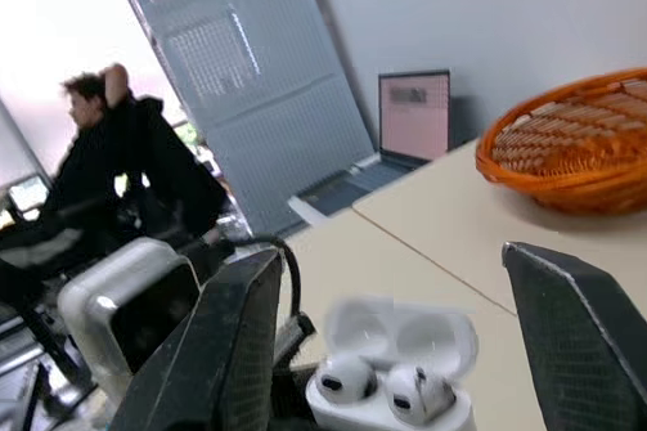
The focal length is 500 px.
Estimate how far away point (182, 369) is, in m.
0.063
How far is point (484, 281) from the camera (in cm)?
49.2
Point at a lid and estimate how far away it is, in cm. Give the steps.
Position in the image: (382, 330)
Edges: (327, 322), (478, 349)
Apparent span = √((478 - 327)² + (349 - 322)²) = 153 px
Physical span ≈ 5.5 cm
Distance = focal length × physical span / apparent span = 500 × 5.5 / 153 = 18.0 cm
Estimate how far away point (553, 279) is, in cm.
8.3
